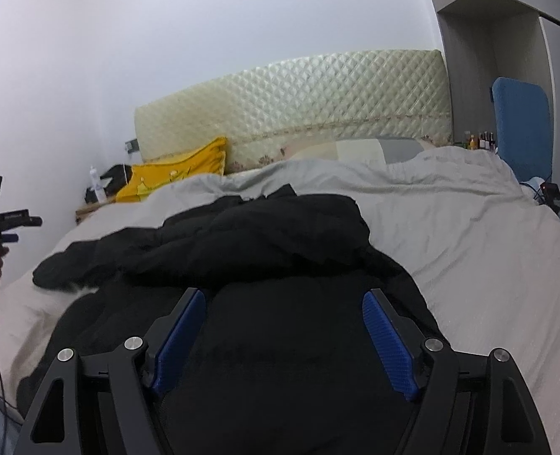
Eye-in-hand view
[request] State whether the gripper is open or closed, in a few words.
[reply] The gripper is open.
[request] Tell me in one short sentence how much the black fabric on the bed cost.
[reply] I can't tell its price from the photo.
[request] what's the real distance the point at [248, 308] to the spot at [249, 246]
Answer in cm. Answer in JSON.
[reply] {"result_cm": 9.4}
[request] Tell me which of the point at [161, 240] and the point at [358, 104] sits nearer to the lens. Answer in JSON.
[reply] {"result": "point at [161, 240]"}
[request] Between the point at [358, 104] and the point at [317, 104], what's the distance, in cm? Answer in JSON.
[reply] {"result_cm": 18.9}
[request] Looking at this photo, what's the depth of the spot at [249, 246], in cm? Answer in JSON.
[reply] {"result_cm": 35.1}
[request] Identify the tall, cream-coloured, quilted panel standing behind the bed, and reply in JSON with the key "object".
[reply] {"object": "headboard"}
